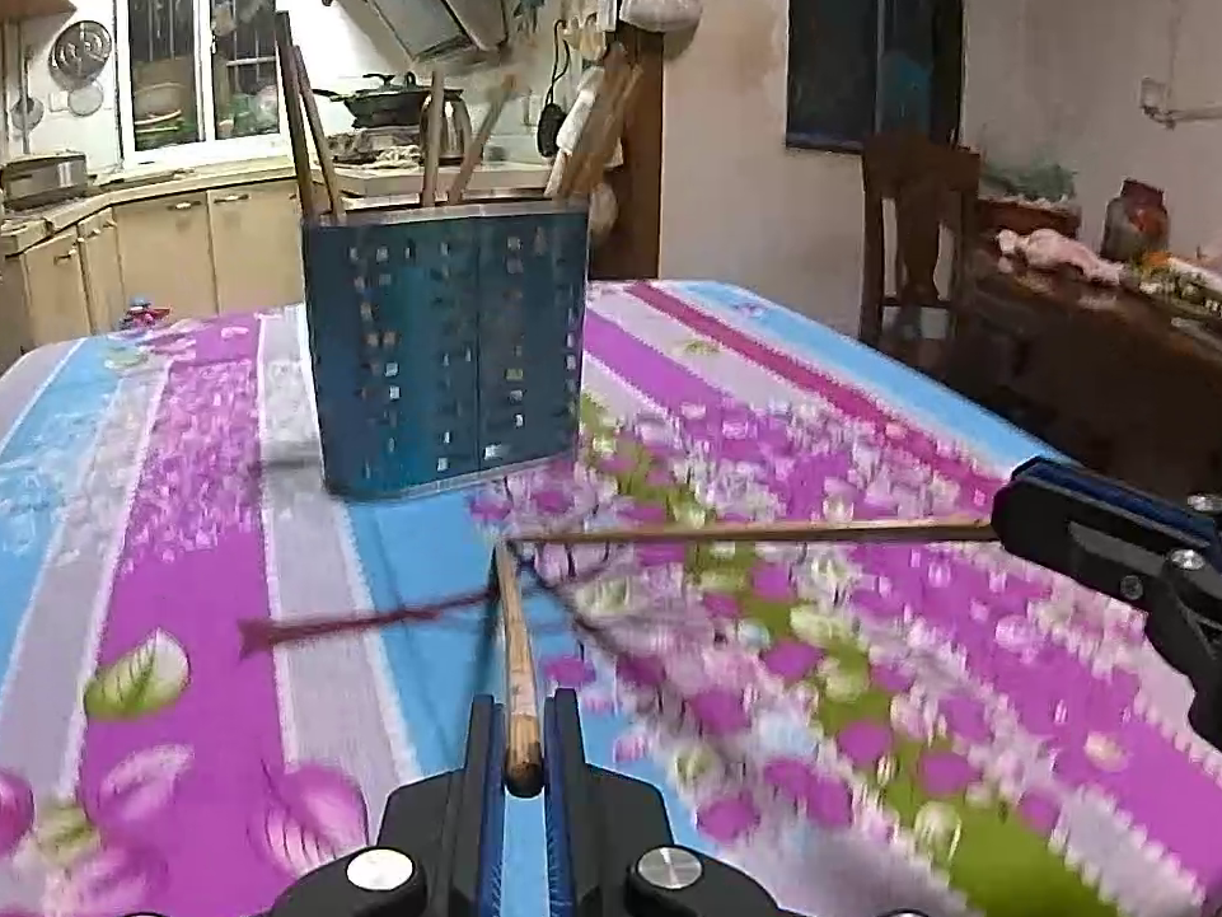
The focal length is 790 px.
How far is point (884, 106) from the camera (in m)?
1.834
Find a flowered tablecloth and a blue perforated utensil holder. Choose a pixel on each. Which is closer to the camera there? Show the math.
Flowered tablecloth: at (40, 612), depth ≈ 30.4 cm
Blue perforated utensil holder: at (446, 358), depth ≈ 37.7 cm
Comparison: 30.4 < 37.7
Answer: flowered tablecloth
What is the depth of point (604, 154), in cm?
38.5
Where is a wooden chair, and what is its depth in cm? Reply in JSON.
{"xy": [917, 243], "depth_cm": 186.7}
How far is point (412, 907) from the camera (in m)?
0.077
